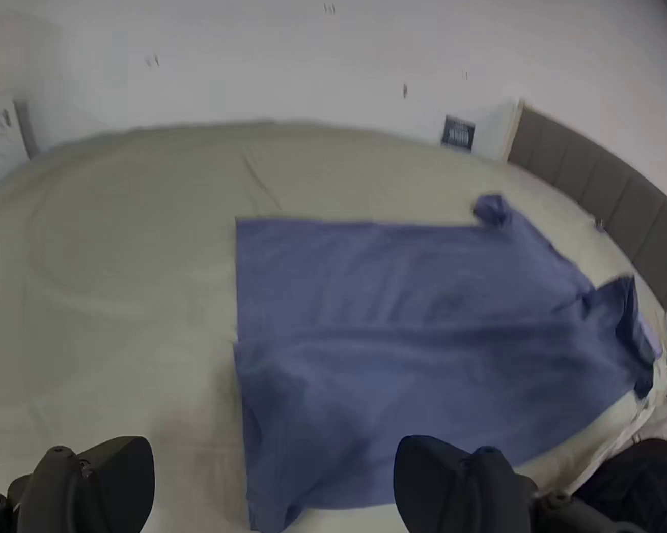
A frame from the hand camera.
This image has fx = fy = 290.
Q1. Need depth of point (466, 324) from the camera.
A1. 28.9 cm.

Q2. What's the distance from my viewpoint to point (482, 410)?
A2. 22.1 cm.

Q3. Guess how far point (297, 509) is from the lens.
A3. 13.9 cm.

